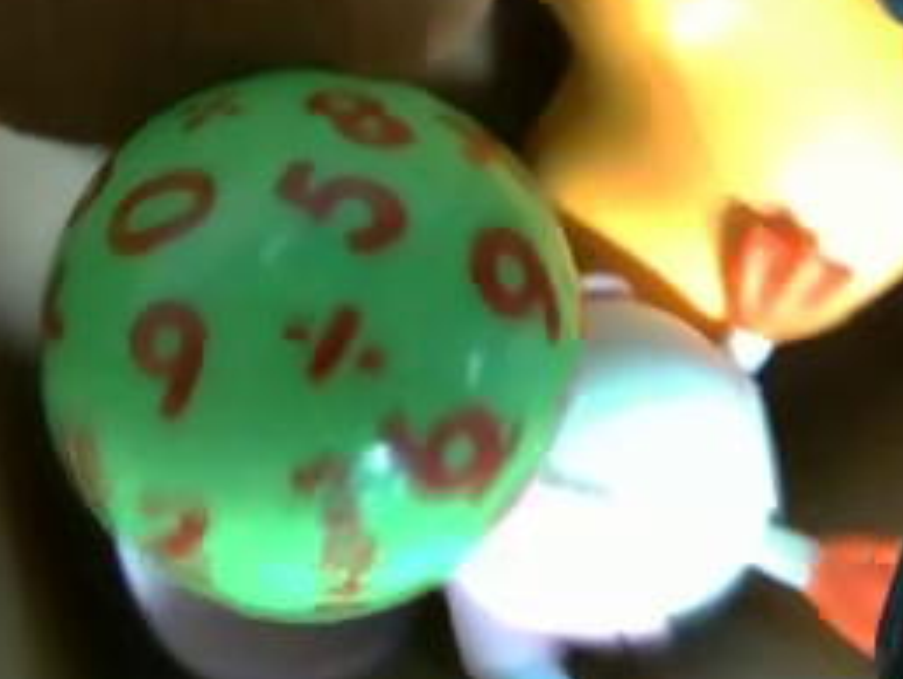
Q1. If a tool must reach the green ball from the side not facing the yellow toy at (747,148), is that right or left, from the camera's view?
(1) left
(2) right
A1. 1

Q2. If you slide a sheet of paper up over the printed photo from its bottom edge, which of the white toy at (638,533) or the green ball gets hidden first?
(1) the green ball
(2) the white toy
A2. 2

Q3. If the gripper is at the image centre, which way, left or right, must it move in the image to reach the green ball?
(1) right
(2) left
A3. 2

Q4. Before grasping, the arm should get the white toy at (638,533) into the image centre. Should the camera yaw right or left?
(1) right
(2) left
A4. 1

